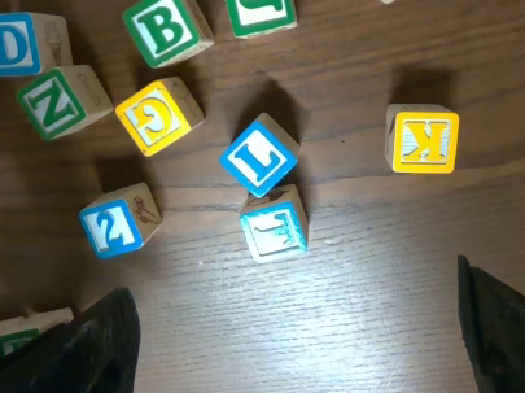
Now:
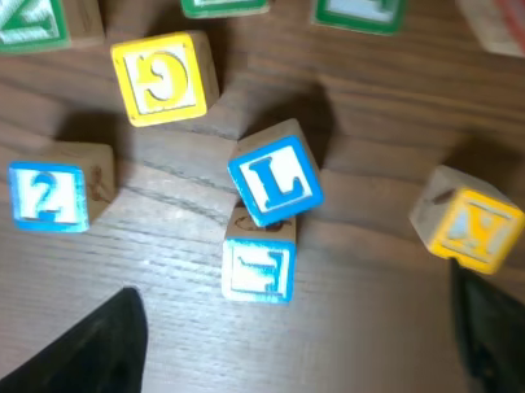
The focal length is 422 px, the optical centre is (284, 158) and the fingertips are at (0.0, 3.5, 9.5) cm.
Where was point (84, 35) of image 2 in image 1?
[98, 109]
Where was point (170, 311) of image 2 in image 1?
[234, 297]
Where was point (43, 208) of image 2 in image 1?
[110, 237]
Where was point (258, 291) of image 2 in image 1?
[279, 249]
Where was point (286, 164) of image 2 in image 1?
[260, 144]
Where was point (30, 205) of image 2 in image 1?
[102, 239]
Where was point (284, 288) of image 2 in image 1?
[298, 240]
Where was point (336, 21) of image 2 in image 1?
[250, 31]
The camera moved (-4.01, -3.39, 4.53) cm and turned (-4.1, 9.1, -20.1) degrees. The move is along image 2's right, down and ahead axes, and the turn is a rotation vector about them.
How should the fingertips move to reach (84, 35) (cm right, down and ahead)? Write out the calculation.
In image 1: (98, 109)
Lens distortion: small
Corrected for the turn = (98, 109) rotated by (4.1, -9.1, 20.1) degrees = (46, -7)
Shift in y = -7 - 35 = -42 px
Pixels from centre = -7 - 158 = -165 px
Depth = (focal length · move down - pixels from centre · move ahead) / shift = (422 · (-3.39) - (-165) · 4.53) / (-42) = (-1430.58 - (-747.45)) / (-42) = -683.13 / (-42) = 16.3 cm
Right of the camera = (x - centre x) · depth / focal length = (84 - 284) · 16.3 / 422 = -7.7 cm
Down from the camera = (y - centre y) · depth / focal length = (35 - 158) · 16.3 / 422 = -4.8 cm
From the fingertips = (right, down, depth) - fingertips = (-7.7, -4.8, 16.3) - (0.0, 3.5, 9.5) = (-7.7, -8.3, 6.8) cm
Between the fingers? no
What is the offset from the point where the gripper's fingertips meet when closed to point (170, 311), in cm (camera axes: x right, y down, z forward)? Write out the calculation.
In image 1: (234, 297)
Lens distortion: small
Corrected for the turn = (234, 297) rotated by (4.1, -9.1, 20.1) degrees = (126, 232)
Shift in y = 232 - 311 = -79 px
Pixels from centre = 232 - 158 = 74 px
Depth = (focal length · move down - pixels from centre · move ahead) / shift = (422 · (-3.39) - 74 · 4.53) / (-79) = (-1430.58 - 335.22) / (-79) = -1765.8 / (-79) = 22.4 cm
Right of the camera = (x - centre x) · depth / focal length = (170 - 284) · 22.4 / 422 = -6.1 cm
Down from the camera = (y - centre y) · depth / focal length = (311 - 158) · 22.4 / 422 = 8.1 cm
From the fingertips = (right, down, depth) - fingertips = (-6.1, 8.1, 22.4) - (0.0, 3.5, 9.5) = (-6.1, 4.6, 12.9) cm
Between the fingers? no
